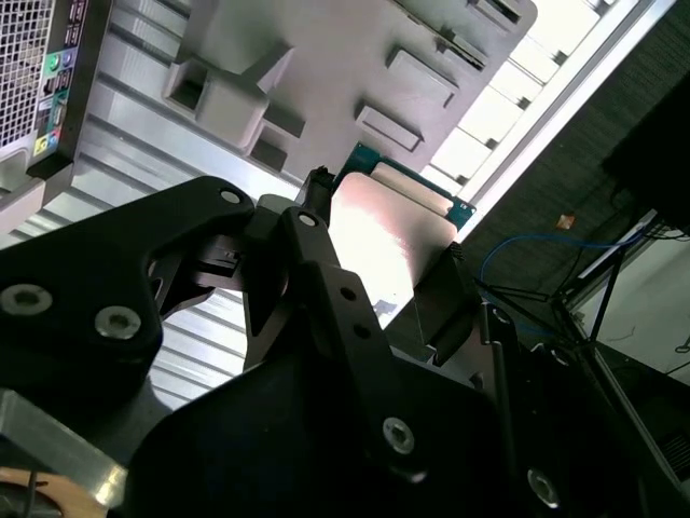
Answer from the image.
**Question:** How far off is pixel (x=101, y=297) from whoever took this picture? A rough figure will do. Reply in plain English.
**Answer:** The camera's distance to pixel (x=101, y=297) comes out to 7 cm.

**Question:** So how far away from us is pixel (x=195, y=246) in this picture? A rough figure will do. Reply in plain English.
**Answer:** The camera sees pixel (x=195, y=246) at a depth of 10 cm.

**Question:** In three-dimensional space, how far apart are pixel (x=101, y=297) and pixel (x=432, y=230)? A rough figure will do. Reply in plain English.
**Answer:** In the real scene, pixel (x=101, y=297) and pixel (x=432, y=230) are separated by 12 cm, point to point.

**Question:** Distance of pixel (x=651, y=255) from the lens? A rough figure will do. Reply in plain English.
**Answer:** Looking through the camera, pixel (x=651, y=255) is about 119 cm away.

